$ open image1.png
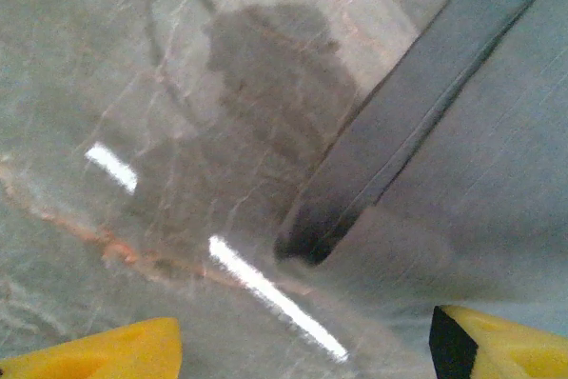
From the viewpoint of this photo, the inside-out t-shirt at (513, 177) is 10.7cm away.
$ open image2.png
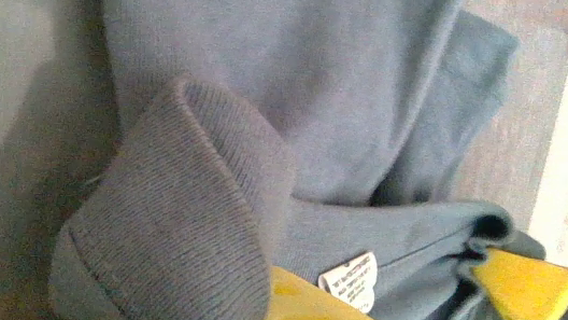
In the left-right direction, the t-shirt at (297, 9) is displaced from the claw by 1.8cm to the right.
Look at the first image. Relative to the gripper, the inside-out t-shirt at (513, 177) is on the right.
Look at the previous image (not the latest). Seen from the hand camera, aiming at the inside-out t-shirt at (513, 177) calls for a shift up.
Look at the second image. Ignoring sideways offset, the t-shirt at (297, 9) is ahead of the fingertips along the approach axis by 5.7cm.
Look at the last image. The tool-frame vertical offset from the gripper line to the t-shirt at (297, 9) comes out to 5.3cm up.
